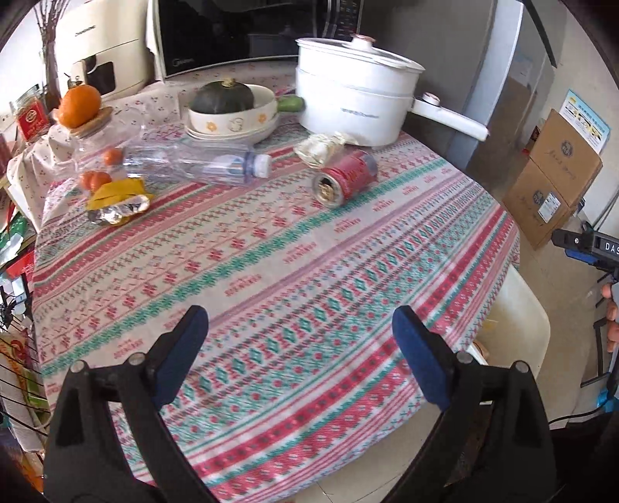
the red can at (338,182) how wide
a. 4.5 cm b. 2.2 cm
a. 4.5 cm

I want to know how far the cloth at (300,378) is from the camera.
a. 27.5 cm b. 18.1 cm
b. 18.1 cm

Depth to the red can at (338,182), please.
a. 45.6 cm b. 26.5 cm c. 8.9 cm d. 15.3 cm
b. 26.5 cm

